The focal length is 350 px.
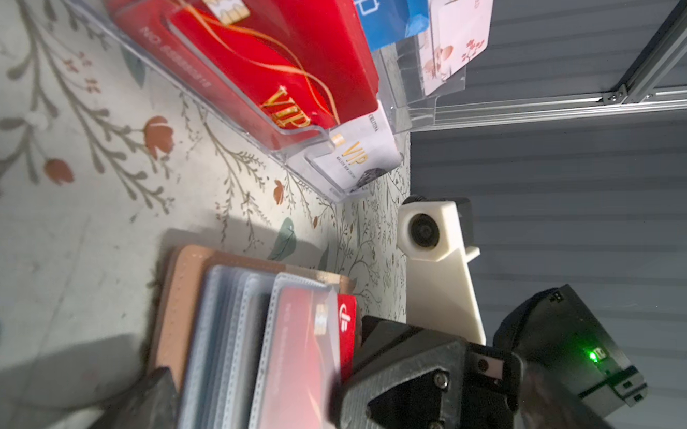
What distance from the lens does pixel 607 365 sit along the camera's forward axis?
0.225 meters

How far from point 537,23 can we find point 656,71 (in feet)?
0.819

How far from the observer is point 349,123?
0.566ft

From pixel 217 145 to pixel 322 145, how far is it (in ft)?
0.188

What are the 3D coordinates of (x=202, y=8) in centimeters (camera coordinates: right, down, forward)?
(-3.7, -5.0, 8.7)

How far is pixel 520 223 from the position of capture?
72.7 cm

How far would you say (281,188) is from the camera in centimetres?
18.2

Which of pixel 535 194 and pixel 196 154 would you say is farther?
pixel 535 194

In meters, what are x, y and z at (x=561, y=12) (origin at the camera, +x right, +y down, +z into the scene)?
(0.343, -0.297, 0.524)

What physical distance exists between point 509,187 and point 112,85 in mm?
781

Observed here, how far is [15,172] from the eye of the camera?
7.0 cm

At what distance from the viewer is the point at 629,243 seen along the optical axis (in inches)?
26.18

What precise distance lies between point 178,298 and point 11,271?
0.141ft

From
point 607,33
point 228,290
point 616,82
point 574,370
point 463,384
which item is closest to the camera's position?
point 228,290

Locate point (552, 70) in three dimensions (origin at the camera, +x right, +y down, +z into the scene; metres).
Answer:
(0.404, -0.262, 0.653)

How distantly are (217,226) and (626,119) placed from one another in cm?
88.1

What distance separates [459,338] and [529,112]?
71.5cm

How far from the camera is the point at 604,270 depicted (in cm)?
66.8

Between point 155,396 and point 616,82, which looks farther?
point 616,82

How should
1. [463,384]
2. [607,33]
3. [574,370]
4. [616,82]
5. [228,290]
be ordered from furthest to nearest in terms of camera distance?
1. [616,82]
2. [607,33]
3. [574,370]
4. [463,384]
5. [228,290]

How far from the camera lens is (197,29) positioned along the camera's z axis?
93mm

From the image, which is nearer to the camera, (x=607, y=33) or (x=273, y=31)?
(x=273, y=31)

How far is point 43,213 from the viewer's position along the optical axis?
76mm
